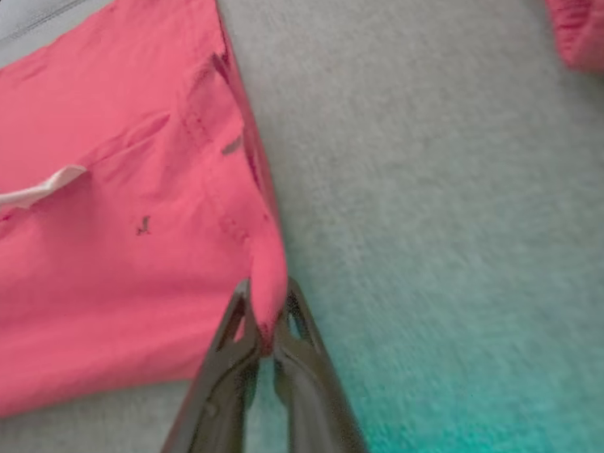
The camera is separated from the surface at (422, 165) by 12 cm.
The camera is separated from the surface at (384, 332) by 10 cm.
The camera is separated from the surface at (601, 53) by 10 cm.
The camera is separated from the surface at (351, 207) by 12 cm.
